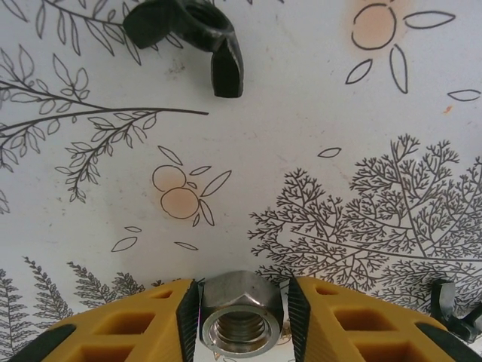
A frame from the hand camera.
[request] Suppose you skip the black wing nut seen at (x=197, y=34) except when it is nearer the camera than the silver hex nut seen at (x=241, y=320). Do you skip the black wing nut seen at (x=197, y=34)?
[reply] No
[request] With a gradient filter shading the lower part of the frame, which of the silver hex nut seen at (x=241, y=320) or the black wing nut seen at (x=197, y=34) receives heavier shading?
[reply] The silver hex nut
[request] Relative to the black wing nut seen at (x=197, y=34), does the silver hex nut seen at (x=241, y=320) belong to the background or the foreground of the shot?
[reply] The background
